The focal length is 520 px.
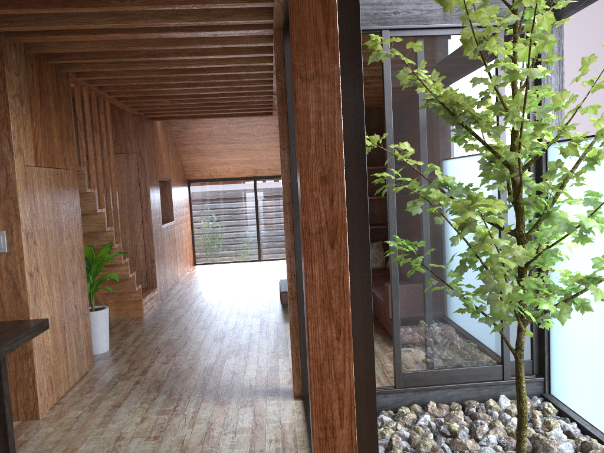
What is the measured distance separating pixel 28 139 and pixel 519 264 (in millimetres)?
2943

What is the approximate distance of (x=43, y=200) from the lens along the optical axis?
3.43 metres

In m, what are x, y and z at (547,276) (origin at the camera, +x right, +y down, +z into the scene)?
(1.08, 0.22, 2.40)

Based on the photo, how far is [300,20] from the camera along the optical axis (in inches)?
44.1

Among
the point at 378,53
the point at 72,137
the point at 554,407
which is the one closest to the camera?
the point at 378,53

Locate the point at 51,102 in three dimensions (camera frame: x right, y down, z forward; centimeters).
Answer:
(-181, -89, 364)

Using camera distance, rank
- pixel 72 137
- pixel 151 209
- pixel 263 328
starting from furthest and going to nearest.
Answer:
pixel 151 209, pixel 263 328, pixel 72 137

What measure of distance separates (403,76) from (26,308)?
256cm

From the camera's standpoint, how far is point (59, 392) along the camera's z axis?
11.5 feet

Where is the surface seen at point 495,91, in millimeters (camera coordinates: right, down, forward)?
(776, -580, 2191)

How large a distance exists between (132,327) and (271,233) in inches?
178

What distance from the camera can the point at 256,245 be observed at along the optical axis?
9609 mm

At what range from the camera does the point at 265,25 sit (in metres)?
3.14

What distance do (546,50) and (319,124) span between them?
5.45 ft

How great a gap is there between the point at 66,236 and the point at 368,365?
318 cm

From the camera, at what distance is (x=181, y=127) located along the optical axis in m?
8.06

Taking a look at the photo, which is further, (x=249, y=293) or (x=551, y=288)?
(x=249, y=293)

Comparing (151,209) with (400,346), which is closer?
(400,346)

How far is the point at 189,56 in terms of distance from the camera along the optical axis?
3682 mm

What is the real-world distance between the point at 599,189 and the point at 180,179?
691 centimetres

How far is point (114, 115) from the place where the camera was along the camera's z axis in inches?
249

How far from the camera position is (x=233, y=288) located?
716 cm

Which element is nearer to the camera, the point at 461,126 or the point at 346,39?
the point at 346,39
